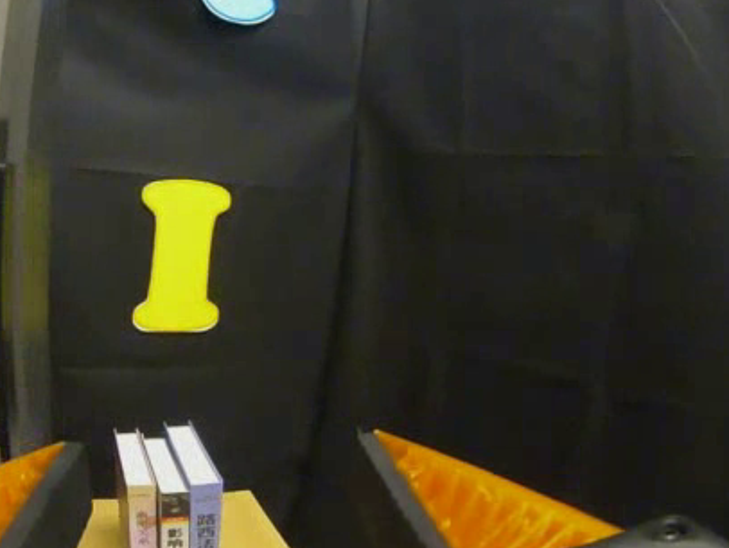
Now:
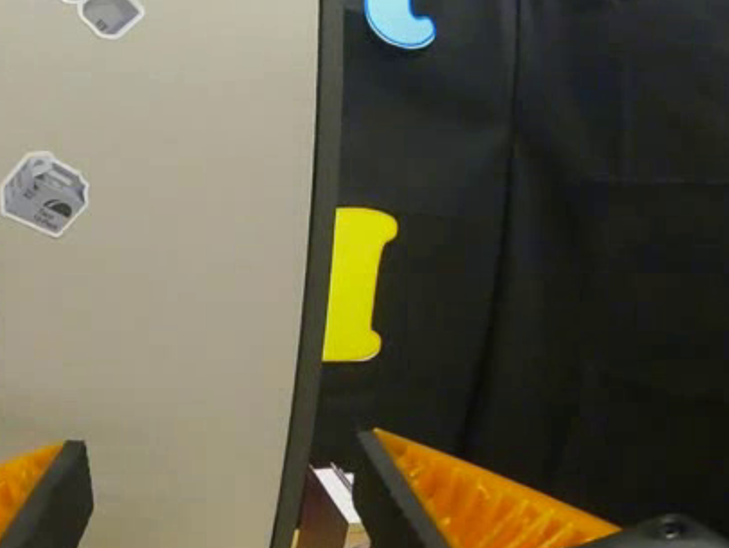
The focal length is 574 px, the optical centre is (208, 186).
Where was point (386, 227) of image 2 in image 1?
[219, 198]
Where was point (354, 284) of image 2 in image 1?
[181, 255]
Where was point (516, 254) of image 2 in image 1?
[360, 227]
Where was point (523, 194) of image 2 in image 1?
[367, 168]
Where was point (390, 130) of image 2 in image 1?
[221, 103]
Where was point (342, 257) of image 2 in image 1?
[166, 228]
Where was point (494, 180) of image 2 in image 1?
[337, 154]
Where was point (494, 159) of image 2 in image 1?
[338, 132]
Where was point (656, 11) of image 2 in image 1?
out of view
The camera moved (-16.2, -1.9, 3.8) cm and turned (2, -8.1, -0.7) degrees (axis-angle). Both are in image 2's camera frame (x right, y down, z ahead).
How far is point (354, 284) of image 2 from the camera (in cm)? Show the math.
In image 1: (181, 255)
Lens distortion: too large to triangulate
Depth by eye ≈ 103.1 cm
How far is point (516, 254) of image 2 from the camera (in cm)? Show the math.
In image 1: (360, 227)
Lens distortion: too large to triangulate
Depth by eye ≈ 107.2 cm
